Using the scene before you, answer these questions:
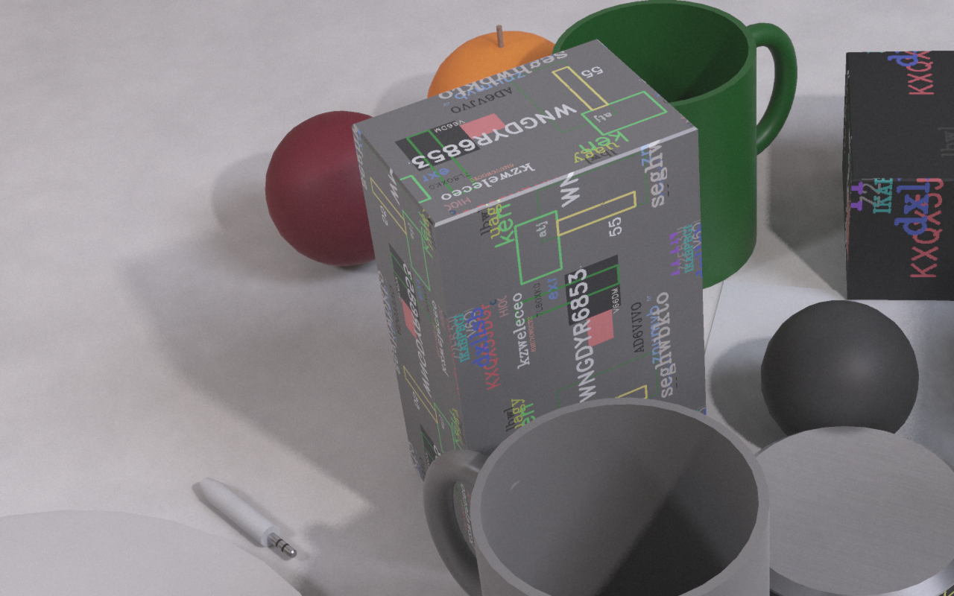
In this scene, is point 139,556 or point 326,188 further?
point 326,188

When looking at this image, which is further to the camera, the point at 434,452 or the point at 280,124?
the point at 280,124

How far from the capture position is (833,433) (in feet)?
1.99

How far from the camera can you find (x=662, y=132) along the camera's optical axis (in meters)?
0.54

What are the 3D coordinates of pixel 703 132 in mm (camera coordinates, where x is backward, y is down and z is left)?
(-682, -65, -89)

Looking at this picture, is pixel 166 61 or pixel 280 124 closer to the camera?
pixel 280 124

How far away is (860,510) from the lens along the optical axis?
0.58 m

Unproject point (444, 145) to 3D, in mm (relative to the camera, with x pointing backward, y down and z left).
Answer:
(-551, -48, 10)

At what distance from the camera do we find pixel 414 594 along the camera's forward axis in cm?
61.8

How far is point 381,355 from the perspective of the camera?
2.361 ft

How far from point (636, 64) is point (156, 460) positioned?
0.26 meters

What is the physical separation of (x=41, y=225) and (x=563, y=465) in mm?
369

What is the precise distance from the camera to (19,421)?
2.335ft

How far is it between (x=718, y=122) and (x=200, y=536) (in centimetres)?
25.4

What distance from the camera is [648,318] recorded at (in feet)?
1.91

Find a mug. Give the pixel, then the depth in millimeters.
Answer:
(607, 506), 559 millimeters

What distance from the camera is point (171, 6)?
3.172 feet

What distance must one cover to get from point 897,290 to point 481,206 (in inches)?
9.86
